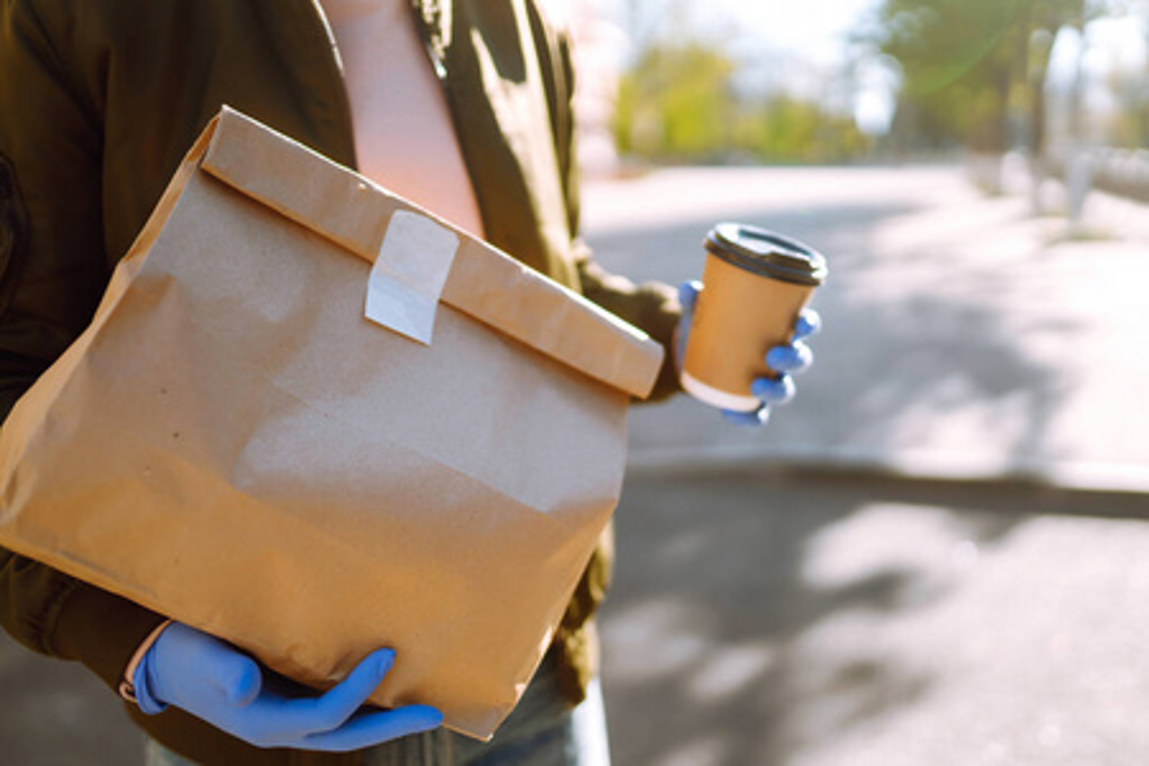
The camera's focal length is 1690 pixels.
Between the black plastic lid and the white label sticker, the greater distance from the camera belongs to the black plastic lid.
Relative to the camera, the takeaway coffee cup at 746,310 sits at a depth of 111.9cm.
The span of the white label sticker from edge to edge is 3.9cm.
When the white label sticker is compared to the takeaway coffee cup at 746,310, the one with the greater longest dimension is the takeaway coffee cup.
